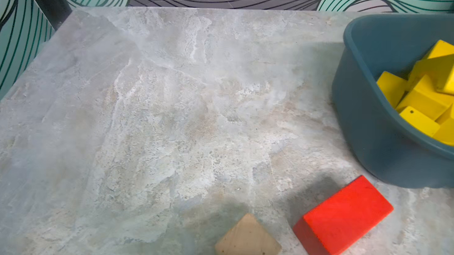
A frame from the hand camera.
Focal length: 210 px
[request] Vertically in the frame, which direction is the dark teal tub @ (x=364, y=115) from the plain wooden cube @ (x=247, y=250): down or up?
[reply] up
[request] In the image, going from the dark teal tub @ (x=364, y=115) to the red block @ (x=343, y=217), is the direction up or down?
[reply] down
[request] Which direction, right or left, would a robot push the red block @ (x=343, y=217) to get it to the plain wooden cube @ (x=247, y=250)?
[reply] left
